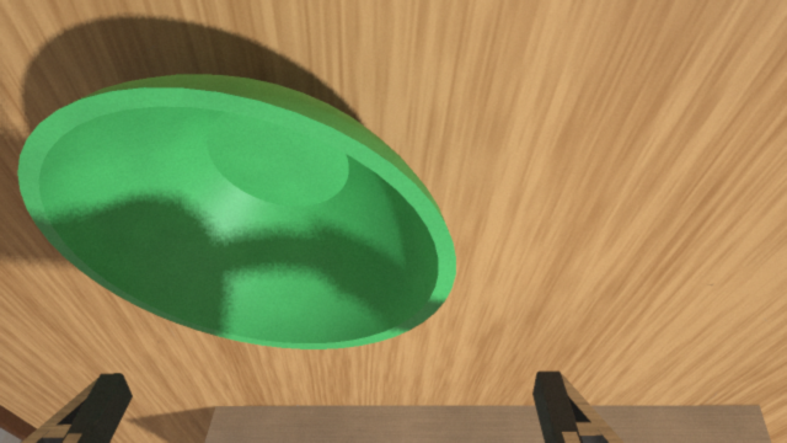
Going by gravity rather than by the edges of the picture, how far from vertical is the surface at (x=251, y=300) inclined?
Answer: 35°
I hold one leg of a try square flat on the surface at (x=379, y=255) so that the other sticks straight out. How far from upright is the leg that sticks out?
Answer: 49°
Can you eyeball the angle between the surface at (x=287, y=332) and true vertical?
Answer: 19°
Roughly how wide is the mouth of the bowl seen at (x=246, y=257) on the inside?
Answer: 10 cm
